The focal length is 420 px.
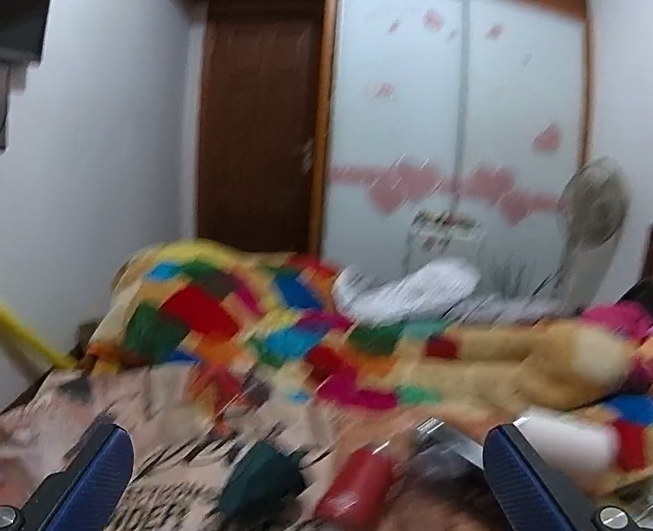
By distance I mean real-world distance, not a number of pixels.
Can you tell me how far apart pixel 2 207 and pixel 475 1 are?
249.0cm

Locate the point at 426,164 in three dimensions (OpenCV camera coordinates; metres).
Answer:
(0.547, -0.560, 2.219)

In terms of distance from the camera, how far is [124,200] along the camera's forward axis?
6.823 feet

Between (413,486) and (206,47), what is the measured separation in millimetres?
3079

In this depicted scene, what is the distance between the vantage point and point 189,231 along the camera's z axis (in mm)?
3011

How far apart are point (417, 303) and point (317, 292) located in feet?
0.94

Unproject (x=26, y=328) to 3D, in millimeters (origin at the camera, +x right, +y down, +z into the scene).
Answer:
(-1057, 195, 1195)

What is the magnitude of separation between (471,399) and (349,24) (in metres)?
2.06

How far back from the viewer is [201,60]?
2.69 m

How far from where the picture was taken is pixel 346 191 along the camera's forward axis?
2.29m

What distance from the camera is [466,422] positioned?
682 mm

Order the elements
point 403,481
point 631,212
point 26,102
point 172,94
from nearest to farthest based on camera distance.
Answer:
point 403,481 → point 26,102 → point 631,212 → point 172,94

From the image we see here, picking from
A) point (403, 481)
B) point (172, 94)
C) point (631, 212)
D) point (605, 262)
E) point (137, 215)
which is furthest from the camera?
point (172, 94)

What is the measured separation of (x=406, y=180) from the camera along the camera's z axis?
2.25m

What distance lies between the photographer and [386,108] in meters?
2.16

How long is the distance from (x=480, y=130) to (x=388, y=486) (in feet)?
7.10

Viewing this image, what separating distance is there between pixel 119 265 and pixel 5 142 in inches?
44.66

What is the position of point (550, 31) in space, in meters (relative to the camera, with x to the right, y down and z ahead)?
(1.322, -1.415, 1.940)

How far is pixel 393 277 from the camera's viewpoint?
236.9 cm

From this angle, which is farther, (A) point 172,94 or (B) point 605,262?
(A) point 172,94

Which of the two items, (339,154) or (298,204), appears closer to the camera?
(339,154)

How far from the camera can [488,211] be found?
224.0 cm

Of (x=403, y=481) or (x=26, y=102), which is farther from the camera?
(x=26, y=102)
